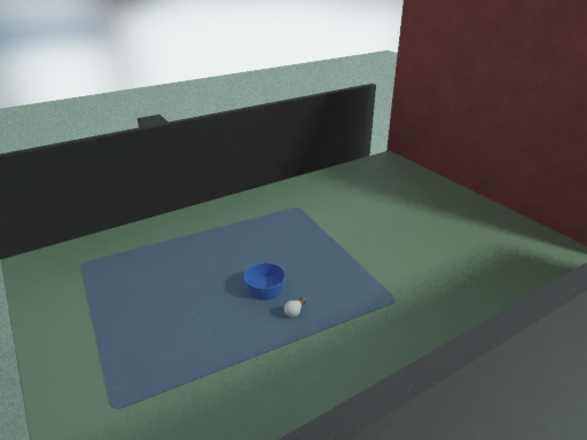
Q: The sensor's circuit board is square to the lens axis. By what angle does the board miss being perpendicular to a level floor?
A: 31 deg
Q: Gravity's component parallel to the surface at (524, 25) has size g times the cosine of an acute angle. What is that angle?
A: 0 deg
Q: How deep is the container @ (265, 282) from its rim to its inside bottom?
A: 1.2 in
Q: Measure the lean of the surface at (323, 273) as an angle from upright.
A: 90 deg
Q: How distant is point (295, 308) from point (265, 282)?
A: 4.7 in
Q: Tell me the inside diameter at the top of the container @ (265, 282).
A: 3.1 in
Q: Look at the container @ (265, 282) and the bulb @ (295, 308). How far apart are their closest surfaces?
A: 1.5 in
